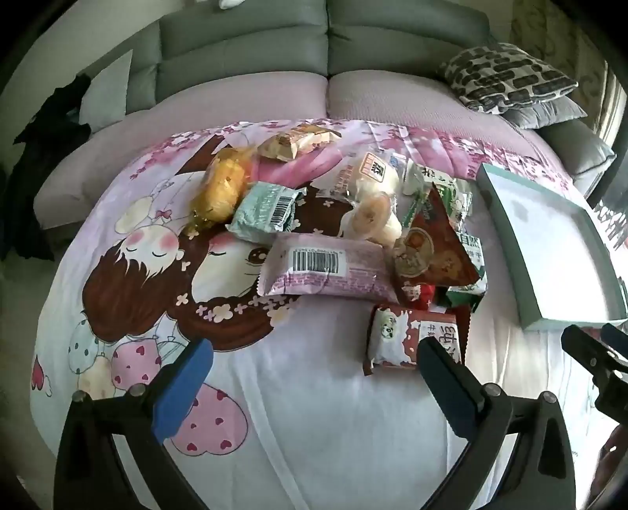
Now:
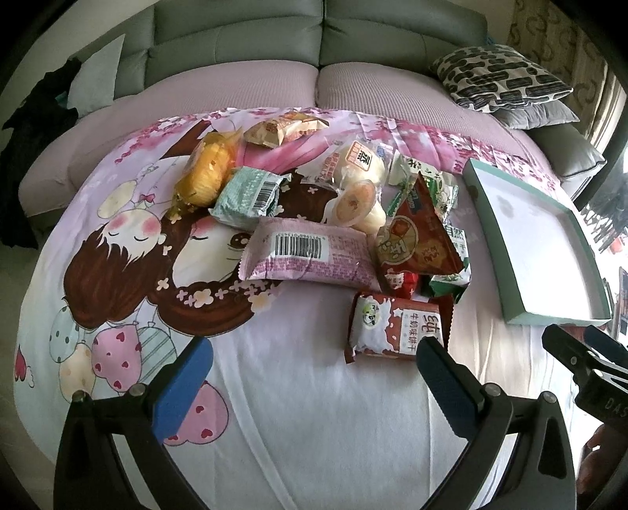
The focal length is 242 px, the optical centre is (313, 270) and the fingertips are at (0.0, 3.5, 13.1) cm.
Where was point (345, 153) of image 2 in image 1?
[359, 165]
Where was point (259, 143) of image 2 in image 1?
[273, 157]
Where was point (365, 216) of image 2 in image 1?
[381, 228]
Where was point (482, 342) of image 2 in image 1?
[500, 350]
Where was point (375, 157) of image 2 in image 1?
[389, 168]
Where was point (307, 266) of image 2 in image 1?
[324, 281]
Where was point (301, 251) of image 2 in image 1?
[319, 266]
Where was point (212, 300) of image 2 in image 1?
[232, 315]
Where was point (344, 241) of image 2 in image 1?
[360, 254]
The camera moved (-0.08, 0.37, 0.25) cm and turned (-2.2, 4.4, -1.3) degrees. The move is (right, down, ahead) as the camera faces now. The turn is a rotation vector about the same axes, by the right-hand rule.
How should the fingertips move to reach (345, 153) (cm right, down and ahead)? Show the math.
In image 1: (359, 165)
Lens distortion: small
Without the rotation = (359, 165) rotated by (2.2, -4.4, 1.3) degrees = (343, 156)
Shift in y = 156 − 153 = 3 px, too small to triangulate
Estimated depth ≈ 21.5 cm
Right of the camera ≈ 3.2 cm
Down from the camera ≈ -11.4 cm
From the fingertips = (right, down, depth) − fingertips = (3.2, -11.4, 21.5) − (0.0, 3.5, 13.1) = (3.2, -14.9, 8.4) cm
Between the fingers? no
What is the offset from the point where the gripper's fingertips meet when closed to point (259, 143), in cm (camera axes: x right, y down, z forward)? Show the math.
In image 1: (273, 157)
Lens distortion: too large to triangulate
Estimated depth ≈ 25.7 cm
Right of the camera ≈ -6.5 cm
Down from the camera ≈ -15.2 cm
From the fingertips = (right, down, depth) − fingertips = (-6.5, -15.2, 25.7) − (0.0, 3.5, 13.1) = (-6.5, -18.7, 12.6) cm
Between the fingers? no
